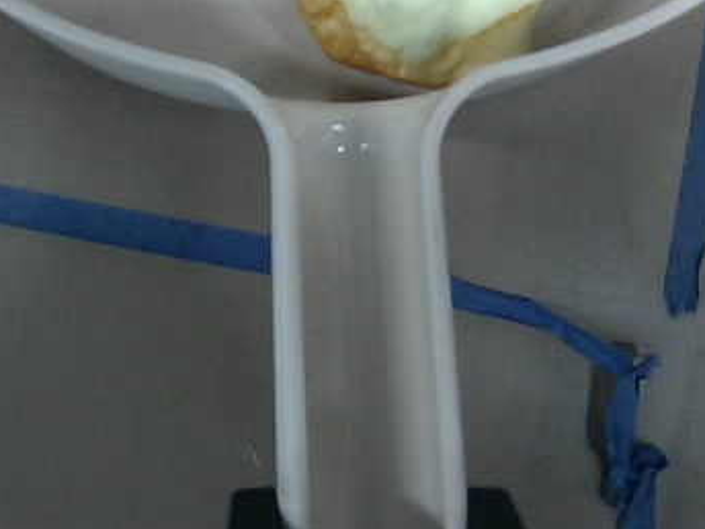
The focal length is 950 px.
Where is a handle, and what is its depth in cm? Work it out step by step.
Location: (367, 419)
Endpoints: (277, 404), (457, 396)
Size in pixels = sqrt((457 - 277)**2 + (404 - 396)**2) = 180 px
Actual size ~ 2.8 cm
Depth = focal length * actual size / size in pixels = 950 * 2.8 / 180 = 14.8 cm
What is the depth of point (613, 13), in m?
0.219
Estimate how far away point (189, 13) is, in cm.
22.2
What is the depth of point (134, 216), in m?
0.244
